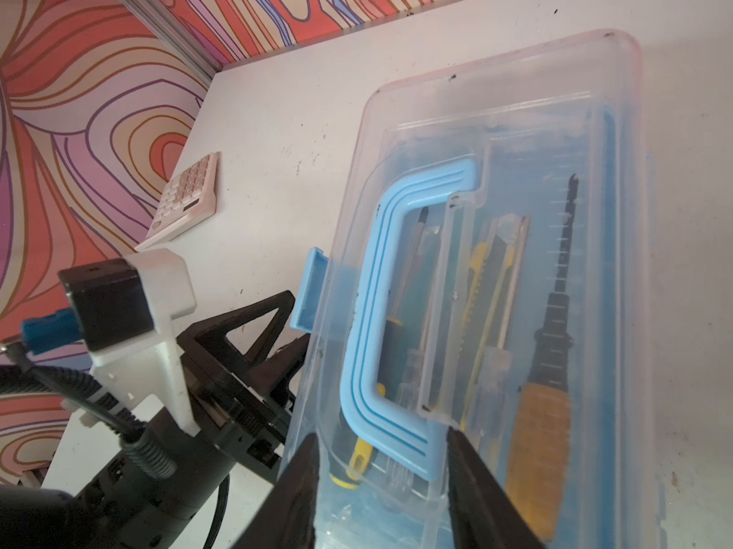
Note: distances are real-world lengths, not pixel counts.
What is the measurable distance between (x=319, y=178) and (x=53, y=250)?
0.454 meters

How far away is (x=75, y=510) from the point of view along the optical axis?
0.495 ft

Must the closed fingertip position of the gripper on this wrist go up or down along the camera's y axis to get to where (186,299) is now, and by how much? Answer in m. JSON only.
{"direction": "up", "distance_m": 0.038}

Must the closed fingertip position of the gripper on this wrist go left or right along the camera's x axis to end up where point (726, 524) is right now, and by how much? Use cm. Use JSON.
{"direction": "right", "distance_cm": 18.6}

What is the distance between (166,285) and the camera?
0.157 meters

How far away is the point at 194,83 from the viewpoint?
0.638 m

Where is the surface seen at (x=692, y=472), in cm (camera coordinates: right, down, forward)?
(18.2, 10.4, 16.5)

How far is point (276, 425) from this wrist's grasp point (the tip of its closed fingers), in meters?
0.105

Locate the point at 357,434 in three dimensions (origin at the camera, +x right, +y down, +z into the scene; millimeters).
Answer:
(-4, 66, 136)

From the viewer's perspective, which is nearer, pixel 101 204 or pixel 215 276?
pixel 215 276

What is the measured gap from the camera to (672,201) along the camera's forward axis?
0.674 feet

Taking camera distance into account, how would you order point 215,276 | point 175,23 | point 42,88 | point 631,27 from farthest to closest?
point 175,23 > point 42,88 > point 215,276 > point 631,27

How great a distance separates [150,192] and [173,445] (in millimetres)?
575

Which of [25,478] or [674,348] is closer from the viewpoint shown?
[674,348]

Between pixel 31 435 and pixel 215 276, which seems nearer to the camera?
pixel 215 276

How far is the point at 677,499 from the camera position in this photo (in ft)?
0.539

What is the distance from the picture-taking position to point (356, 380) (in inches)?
5.65

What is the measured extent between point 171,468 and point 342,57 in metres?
0.475

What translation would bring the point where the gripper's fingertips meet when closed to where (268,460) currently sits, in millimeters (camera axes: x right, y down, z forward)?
(-60, 52, 88)

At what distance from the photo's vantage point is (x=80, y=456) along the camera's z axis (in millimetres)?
447

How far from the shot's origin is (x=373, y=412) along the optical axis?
5.38 inches

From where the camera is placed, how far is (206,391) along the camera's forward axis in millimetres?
183

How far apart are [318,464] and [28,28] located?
0.698 metres

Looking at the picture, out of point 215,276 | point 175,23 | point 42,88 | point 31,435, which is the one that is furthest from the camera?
point 175,23

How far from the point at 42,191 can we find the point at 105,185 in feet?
0.255

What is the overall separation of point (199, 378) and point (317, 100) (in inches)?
14.92

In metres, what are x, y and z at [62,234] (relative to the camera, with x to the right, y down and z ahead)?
(-0.482, -0.060, 0.508)
